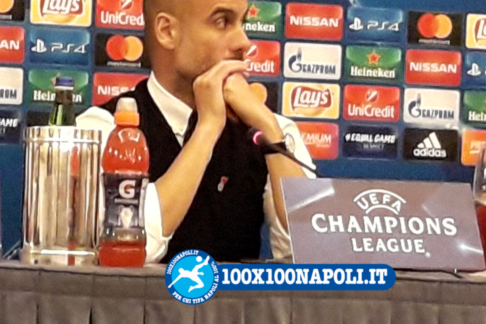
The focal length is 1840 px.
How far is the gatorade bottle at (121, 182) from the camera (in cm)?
250.3
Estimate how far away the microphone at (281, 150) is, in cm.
274.0
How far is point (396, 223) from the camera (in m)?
2.517
